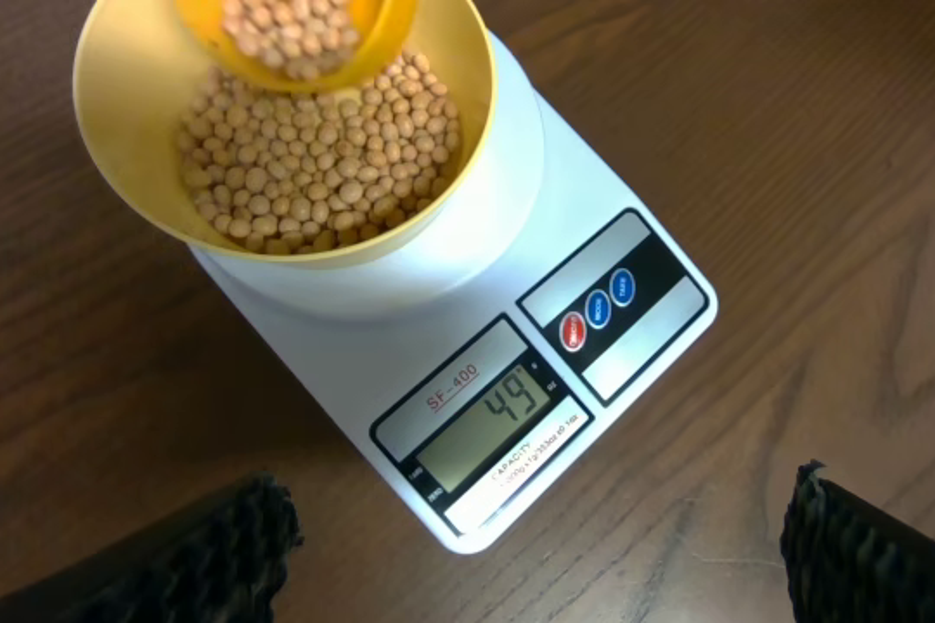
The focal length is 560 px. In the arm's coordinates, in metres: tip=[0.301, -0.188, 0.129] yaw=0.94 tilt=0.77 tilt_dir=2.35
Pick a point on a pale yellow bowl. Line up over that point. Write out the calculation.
Pale yellow bowl: pixel (142, 61)
Where the gripper would land: (492, 498)
Offset right in the picture ≈ -0.115 m
Offset up in the picture ≈ 0.125 m
Picture right, in the arm's axes = (cos(yaw), sin(yaw)) = (cos(0.94), sin(0.94)) = (0.590, 0.808)
Picture up, in the arm's axes = (-sin(yaw), cos(yaw)) = (-0.808, 0.590)
Move = offset right · picture right + offset up · picture up = -0.115 · (0.590, 0.808) + 0.125 · (-0.808, 0.590) = (-0.169, -0.019) m
Goal = tip + move = (0.301, -0.188) + (-0.169, -0.019) = (0.132, -0.207) m
Length of the move = √((-0.169)² + (-0.019)²) = 0.170 m
Lined up already (within 0.02 m)? 0.170 ≥ 0.02, so no
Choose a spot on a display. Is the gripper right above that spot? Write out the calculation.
Display: pixel (511, 404)
Where the gripper would land: (492, 498)
Offset right in the picture ≈ 0.005 m
Offset up in the picture ≈ 0.035 m
Picture right, in the arm's axes = (cos(yaw), sin(yaw)) = (cos(0.94), sin(0.94)) = (0.590, 0.808)
Picture up, in the arm's axes = (-sin(yaw), cos(yaw)) = (-0.808, 0.590)
Move = offset right · picture right + offset up · picture up = 0.005 · (0.590, 0.808) + 0.035 · (-0.808, 0.590) = (-0.025, 0.025) m
Goal = tip + move = (0.301, -0.188) + (-0.025, 0.025) = (0.276, -0.163) m
Length of the move = √((-0.025)² + 0.025²) = 0.035 m
Lined up (within 0.02 m)? 0.035 ≥ 0.02, so no
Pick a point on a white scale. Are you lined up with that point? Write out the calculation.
White scale: pixel (477, 346)
Where the gripper would land: (492, 498)
Offset right in the picture ≈ -0.008 m
Offset up in the picture ≈ 0.056 m
Picture right, in the arm's axes = (cos(yaw), sin(yaw)) = (cos(0.94), sin(0.94)) = (0.590, 0.808)
Picture up, in the arm's axes = (-sin(yaw), cos(yaw)) = (-0.808, 0.590)
Move = offset right · picture right + offset up · picture up = -0.008 · (0.590, 0.808) + 0.056 · (-0.808, 0.590) = (-0.050, 0.027) m
Goal = tip + move = (0.301, -0.188) + (-0.050, 0.027) = (0.251, -0.161) m
Length of the move = √((-0.050)² + 0.027²) = 0.057 m
Lined up (within 0.02 m)? 0.057 ≥ 0.02, so no
